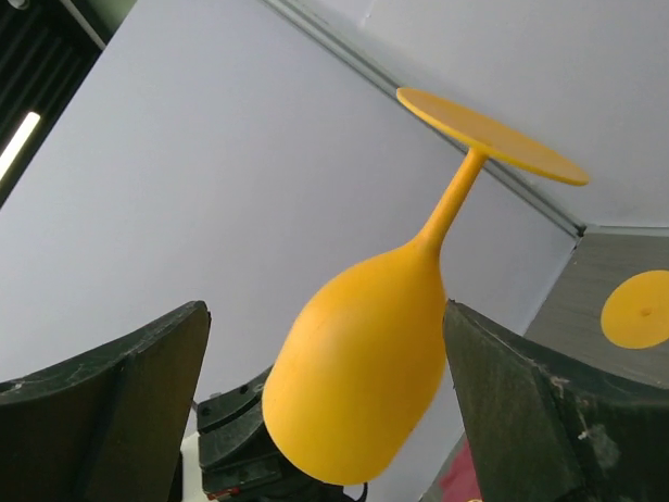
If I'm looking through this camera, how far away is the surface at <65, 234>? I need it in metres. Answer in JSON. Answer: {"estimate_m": 0.719}
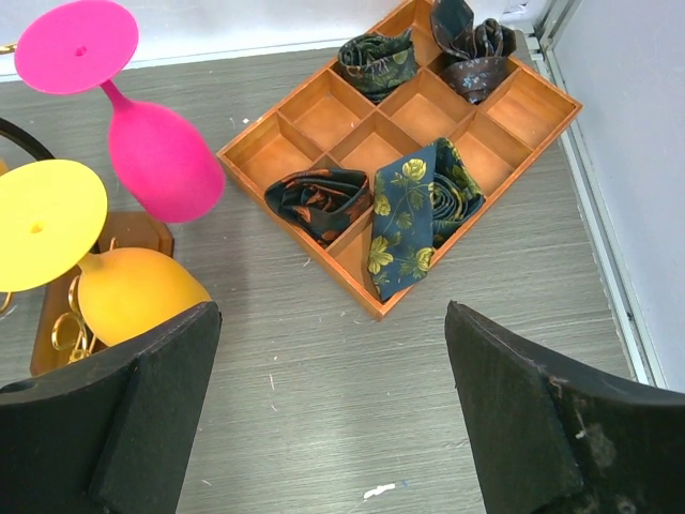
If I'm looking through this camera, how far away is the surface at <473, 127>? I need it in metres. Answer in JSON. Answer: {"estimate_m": 0.514}
